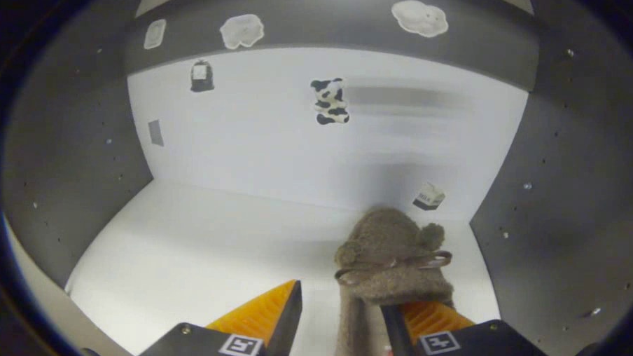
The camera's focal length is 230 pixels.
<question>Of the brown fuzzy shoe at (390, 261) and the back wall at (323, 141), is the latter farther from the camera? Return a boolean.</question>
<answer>True</answer>
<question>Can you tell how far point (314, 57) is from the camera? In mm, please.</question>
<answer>175 millimetres.</answer>
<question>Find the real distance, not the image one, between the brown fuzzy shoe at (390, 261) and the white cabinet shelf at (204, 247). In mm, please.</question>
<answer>200 millimetres.</answer>
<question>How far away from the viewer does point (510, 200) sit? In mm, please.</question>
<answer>167 millimetres.</answer>
